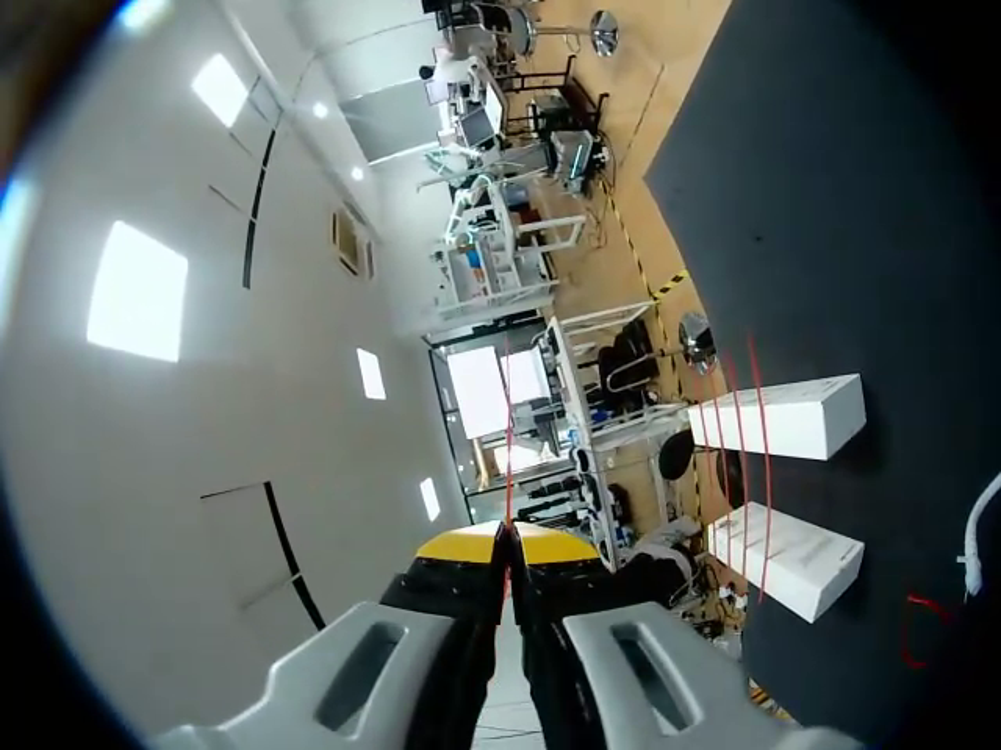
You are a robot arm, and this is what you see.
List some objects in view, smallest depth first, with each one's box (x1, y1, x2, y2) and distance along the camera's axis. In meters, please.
1. black office chair: [579, 320, 662, 416], 1.471 m
2. computer monitor: [458, 108, 496, 148], 1.785 m
3. white metal desk frame: [547, 300, 687, 570], 2.017 m
4. computer monitor: [447, 347, 508, 439], 2.319 m
5. computer monitor: [499, 347, 551, 405], 2.392 m
6. white metal desk frame: [438, 175, 558, 314], 2.538 m
7. white metal desk frame: [486, 180, 587, 261], 2.884 m

